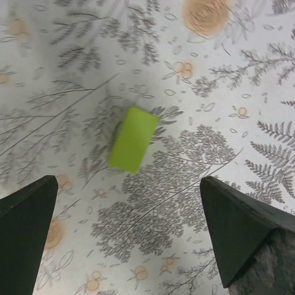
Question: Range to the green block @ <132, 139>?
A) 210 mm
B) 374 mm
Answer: A

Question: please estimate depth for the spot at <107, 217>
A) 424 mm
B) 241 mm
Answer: B

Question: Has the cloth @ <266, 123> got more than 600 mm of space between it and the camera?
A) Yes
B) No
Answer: B

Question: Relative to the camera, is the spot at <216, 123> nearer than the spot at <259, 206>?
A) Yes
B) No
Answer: B

